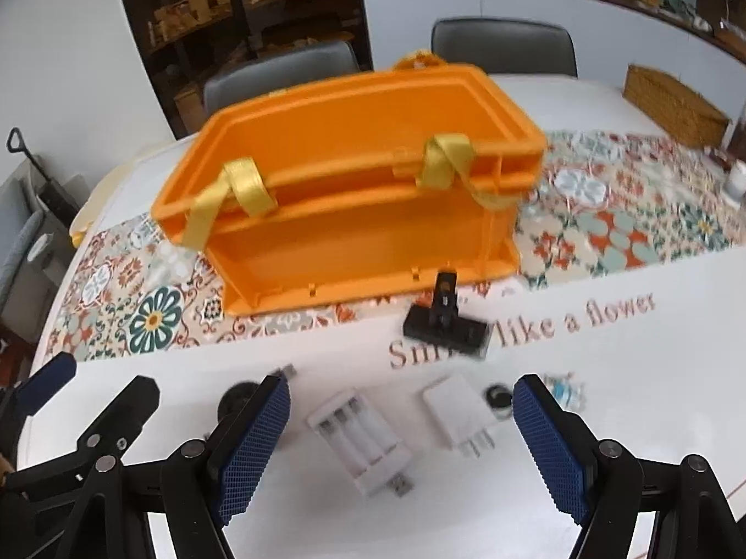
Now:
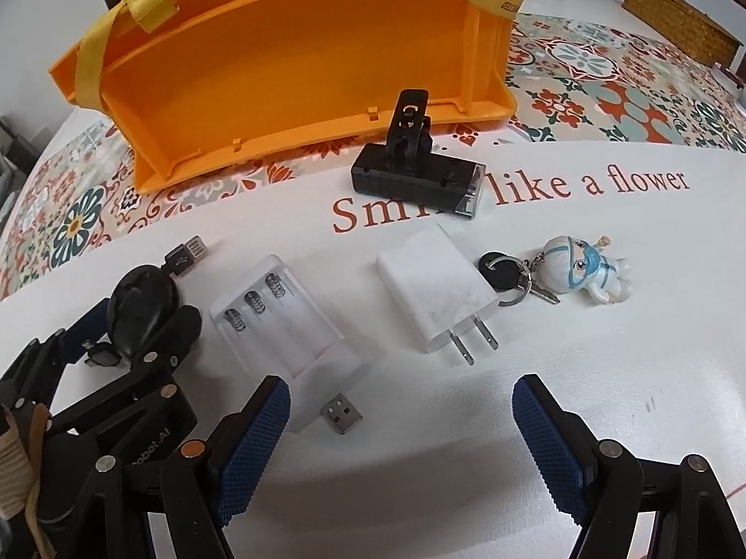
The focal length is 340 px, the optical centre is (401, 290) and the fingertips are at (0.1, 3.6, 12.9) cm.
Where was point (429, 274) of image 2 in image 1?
[455, 405]
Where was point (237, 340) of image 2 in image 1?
[329, 440]
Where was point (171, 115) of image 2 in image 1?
[260, 263]
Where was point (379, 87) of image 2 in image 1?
[420, 255]
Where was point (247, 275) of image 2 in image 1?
[335, 398]
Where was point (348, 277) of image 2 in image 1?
[401, 401]
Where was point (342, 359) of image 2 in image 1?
[401, 455]
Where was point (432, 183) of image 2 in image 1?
[458, 338]
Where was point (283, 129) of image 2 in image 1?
[347, 280]
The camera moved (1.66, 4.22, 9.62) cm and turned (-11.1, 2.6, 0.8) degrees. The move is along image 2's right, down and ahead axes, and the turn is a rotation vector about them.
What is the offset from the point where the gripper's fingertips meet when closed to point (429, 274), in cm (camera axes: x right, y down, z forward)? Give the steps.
Same point in image 1: (455, 405)
Lens distortion: too large to triangulate
Depth by eye ≈ 14.3 cm
Right of the camera = (x - centre x) · depth / focal length = (429 - 401) · 14.3 / 340 = 1.2 cm
Down from the camera = (y - centre y) · depth / focal length = (274 - 290) · 14.3 / 340 = -0.7 cm
Offset = (right, down, depth) - fingertips = (1.2, -0.7, 14.3) - (0.1, 3.6, 12.9) = (1.1, -4.3, 1.4) cm
Between the fingers? no
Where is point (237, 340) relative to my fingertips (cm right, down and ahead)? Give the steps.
Same point in image 1: (329, 440)
Lens distortion: too large to triangulate
Depth by eye ≈ 15.2 cm
Right of the camera ≈ -8.0 cm
Down from the camera ≈ 2.5 cm
Offset = (right, down, depth) - fingertips = (-8.0, 2.5, 15.2) - (0.1, 3.6, 12.9) = (-8.1, -1.1, 2.3) cm
Between the fingers? no
